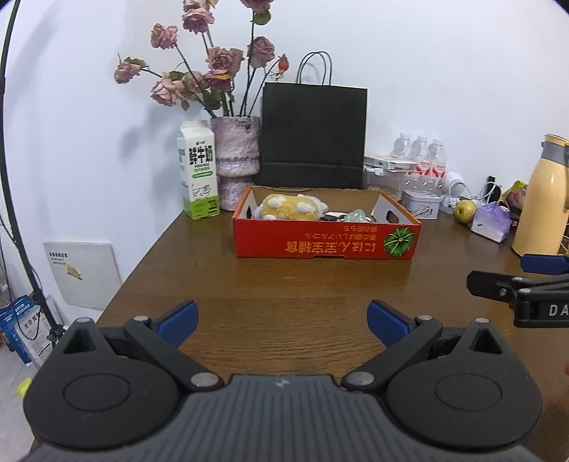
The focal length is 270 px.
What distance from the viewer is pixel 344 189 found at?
62.7 cm

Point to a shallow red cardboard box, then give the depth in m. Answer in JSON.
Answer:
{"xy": [320, 242], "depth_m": 0.437}

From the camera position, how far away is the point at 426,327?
8.4 centimetres

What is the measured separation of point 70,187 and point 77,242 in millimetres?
218

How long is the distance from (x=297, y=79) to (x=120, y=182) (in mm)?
631

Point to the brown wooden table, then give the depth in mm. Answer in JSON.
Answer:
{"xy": [285, 284], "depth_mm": 385}

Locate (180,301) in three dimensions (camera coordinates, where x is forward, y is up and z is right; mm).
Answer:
(339, -88, -141)

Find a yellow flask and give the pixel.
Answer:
[541, 199]

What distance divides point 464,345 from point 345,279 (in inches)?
13.19

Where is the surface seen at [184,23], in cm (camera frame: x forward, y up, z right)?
(35.5, 40.2, -18.6)

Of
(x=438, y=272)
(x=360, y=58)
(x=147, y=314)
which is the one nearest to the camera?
(x=147, y=314)

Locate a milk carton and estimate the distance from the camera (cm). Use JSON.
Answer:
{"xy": [197, 171], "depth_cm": 57.5}

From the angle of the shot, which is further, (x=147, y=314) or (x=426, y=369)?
(x=147, y=314)

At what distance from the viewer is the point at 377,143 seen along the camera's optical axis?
2.353 ft

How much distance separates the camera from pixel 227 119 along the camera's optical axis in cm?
56.3

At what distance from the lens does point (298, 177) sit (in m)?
0.641

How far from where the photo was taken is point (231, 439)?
3.9 centimetres

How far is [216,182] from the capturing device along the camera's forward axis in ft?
2.018

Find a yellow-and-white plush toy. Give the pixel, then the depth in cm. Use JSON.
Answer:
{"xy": [292, 208], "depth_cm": 45.2}

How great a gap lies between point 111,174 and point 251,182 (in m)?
0.495

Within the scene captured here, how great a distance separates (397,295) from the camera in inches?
14.06

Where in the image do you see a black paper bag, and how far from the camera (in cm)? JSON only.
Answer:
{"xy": [313, 135], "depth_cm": 60.3}

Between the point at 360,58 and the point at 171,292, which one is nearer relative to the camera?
the point at 171,292
